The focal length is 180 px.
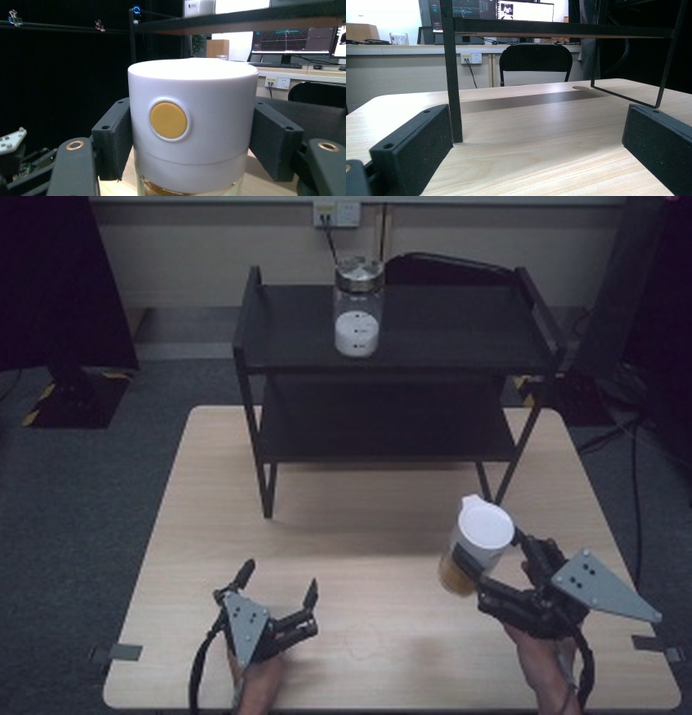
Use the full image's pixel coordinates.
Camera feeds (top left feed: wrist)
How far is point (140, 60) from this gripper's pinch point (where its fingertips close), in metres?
1.703

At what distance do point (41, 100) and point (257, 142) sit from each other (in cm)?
134.5

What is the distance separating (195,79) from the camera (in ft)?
0.202

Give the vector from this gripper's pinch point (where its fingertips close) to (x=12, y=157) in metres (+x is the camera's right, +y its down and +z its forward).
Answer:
(-0.283, 0.095, 0.191)

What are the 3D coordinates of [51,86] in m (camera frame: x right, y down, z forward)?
(-0.786, -0.076, 1.151)

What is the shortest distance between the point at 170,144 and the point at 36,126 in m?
1.356

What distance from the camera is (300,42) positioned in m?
1.503

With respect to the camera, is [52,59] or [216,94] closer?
[216,94]

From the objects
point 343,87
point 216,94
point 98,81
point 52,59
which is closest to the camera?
point 216,94

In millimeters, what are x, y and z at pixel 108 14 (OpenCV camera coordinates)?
(-514, -661, 1415)

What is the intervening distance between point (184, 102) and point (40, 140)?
139.6cm

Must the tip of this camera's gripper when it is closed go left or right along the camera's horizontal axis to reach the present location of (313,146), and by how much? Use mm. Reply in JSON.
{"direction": "right", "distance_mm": 43}

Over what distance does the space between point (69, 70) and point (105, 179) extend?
1.360 meters

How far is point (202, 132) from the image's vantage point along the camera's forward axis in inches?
2.65

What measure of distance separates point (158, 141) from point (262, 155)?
0.049 metres

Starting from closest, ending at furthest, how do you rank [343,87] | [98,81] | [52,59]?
1. [343,87]
2. [52,59]
3. [98,81]

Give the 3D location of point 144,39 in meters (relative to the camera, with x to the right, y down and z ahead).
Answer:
(-0.270, -0.554, 1.692)

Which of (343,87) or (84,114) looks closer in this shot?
(343,87)

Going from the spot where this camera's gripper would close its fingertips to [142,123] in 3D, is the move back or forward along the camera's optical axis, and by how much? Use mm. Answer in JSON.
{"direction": "back", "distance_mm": 37}

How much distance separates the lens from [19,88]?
1.015 metres

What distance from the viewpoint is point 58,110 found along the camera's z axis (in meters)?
1.205

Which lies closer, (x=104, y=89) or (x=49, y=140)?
(x=49, y=140)

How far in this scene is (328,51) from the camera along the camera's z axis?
4.599 ft

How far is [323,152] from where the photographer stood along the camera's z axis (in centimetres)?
6.1

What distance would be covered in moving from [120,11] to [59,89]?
0.808 meters

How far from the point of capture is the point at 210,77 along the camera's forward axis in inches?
2.45

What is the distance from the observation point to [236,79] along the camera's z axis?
0.065m
